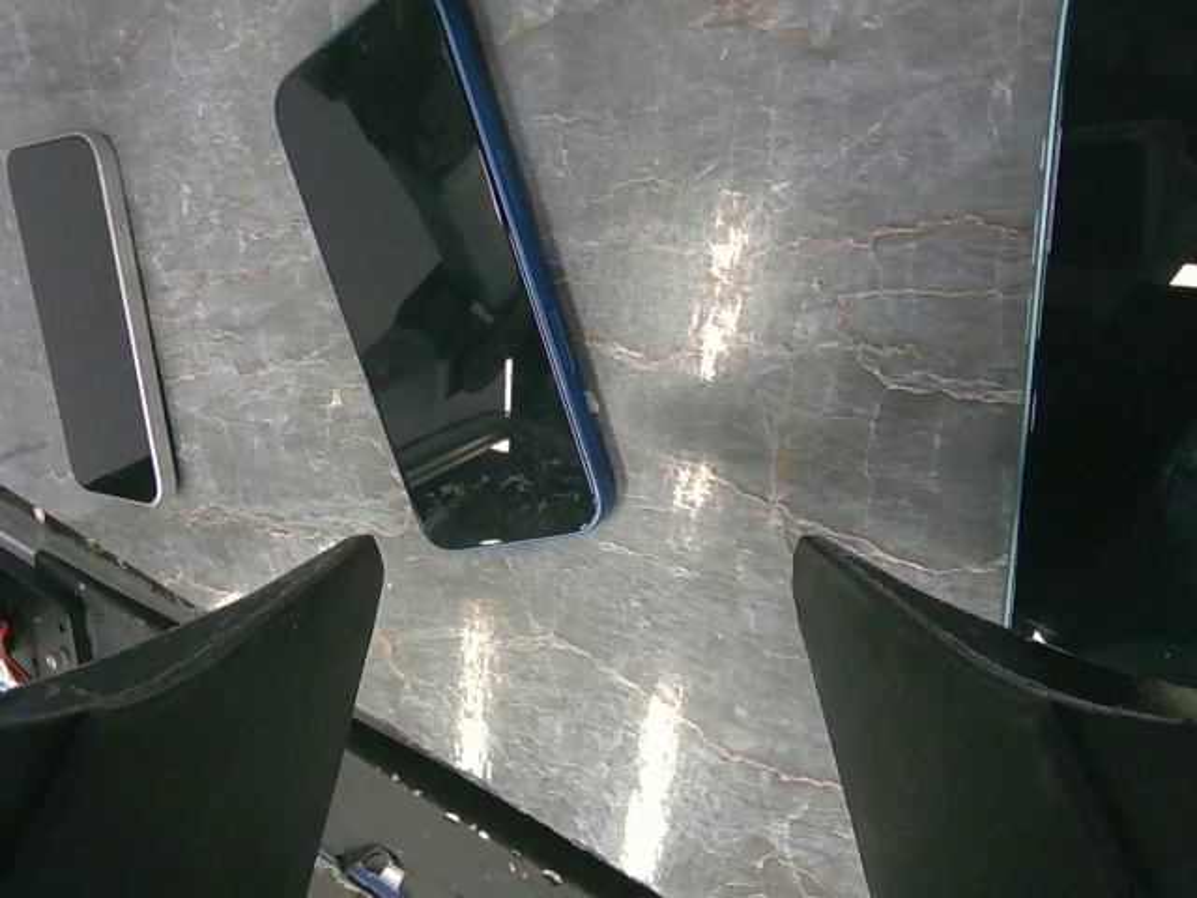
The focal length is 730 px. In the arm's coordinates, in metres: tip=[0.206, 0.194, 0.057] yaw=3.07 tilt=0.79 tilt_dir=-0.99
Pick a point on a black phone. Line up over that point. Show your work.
Black phone: pixel (1104, 560)
Going straight down, the gripper lands at: (680, 491)
Error right in the picture ≈ 0.091 m
Error up in the picture ≈ 0.004 m
Picture right, in the arm's axes = (cos(yaw), sin(yaw)) = (cos(3.07), sin(3.07)) = (-0.997, 0.072)
Picture up, in the arm's axes = (-sin(yaw), cos(yaw)) = (-0.072, -0.997)
Move = error right × picture right + error up × picture up = 0.091 × (-0.997, 0.072) + 0.004 × (-0.072, -0.997) = (-0.091, 0.003) m
Goal = tip + move = (0.206, 0.194) + (-0.091, 0.003) = (0.115, 0.197) m
Length of the move = √((-0.091)² + 0.003²) = 0.091 m
Lined up already (within 0.02 m)? 0.091 ≥ 0.02, so no
